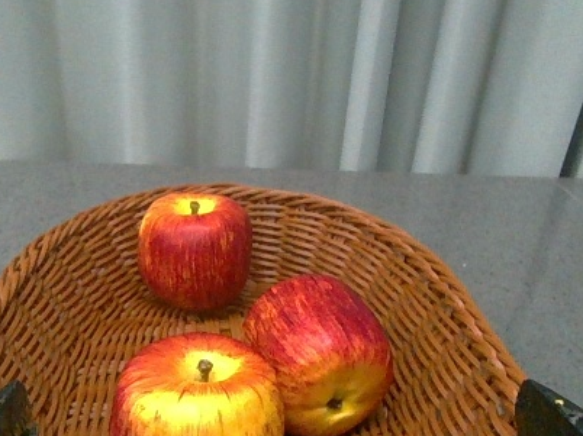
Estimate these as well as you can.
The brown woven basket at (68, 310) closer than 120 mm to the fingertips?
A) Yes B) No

B) No

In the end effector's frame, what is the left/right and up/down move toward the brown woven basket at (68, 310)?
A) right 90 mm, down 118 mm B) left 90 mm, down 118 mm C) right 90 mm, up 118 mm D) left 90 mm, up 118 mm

B) left 90 mm, down 118 mm

